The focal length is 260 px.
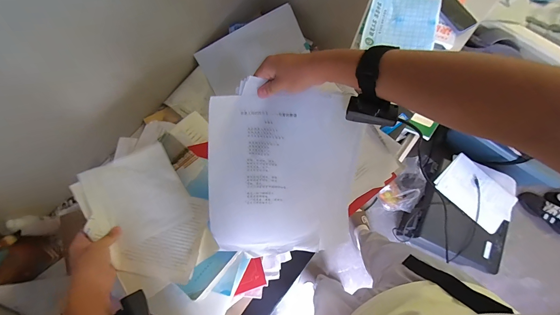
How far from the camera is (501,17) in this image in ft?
3.84

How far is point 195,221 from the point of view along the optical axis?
50.5cm

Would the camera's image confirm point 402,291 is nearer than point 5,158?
Yes

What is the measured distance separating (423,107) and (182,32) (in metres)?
0.60

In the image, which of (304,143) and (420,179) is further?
(420,179)

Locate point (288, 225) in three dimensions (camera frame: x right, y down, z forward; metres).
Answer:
(0.016, 0.133, 0.512)

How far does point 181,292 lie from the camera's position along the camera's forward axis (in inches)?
20.60

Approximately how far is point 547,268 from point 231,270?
1671 millimetres

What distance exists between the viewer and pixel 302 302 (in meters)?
1.31

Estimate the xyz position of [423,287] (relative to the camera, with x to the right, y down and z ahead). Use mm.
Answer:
(271, 247, 496)

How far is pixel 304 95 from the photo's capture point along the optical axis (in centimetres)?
42.3

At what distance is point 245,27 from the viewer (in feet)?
2.36

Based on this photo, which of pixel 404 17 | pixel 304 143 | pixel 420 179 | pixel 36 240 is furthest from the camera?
pixel 420 179

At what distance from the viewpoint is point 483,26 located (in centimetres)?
114.4

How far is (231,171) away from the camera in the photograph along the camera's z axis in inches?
18.67

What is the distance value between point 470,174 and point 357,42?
0.85 meters

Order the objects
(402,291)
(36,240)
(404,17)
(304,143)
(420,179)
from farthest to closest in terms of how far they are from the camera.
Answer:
(420,179) > (404,17) > (36,240) > (402,291) > (304,143)

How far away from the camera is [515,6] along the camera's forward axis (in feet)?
3.82

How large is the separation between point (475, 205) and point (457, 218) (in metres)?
0.10

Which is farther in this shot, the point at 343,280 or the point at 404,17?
the point at 343,280

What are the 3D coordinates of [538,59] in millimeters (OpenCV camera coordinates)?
(1082, -410, 1103)

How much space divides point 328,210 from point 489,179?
111.0 cm

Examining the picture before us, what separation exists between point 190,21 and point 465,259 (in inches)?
54.14
